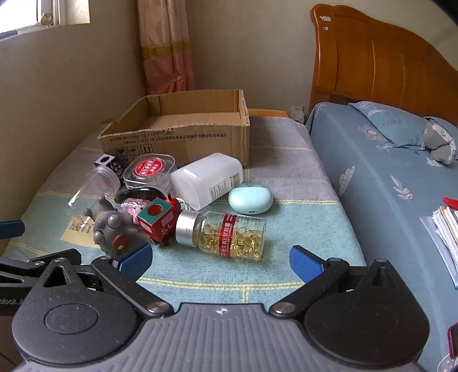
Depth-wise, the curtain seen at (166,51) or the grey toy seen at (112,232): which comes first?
the grey toy
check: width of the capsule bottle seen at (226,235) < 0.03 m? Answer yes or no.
no
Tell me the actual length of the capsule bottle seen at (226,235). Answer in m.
0.092 m
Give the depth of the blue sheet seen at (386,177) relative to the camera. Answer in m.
0.515 m
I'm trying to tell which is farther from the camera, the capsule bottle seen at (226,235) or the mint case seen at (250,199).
the mint case
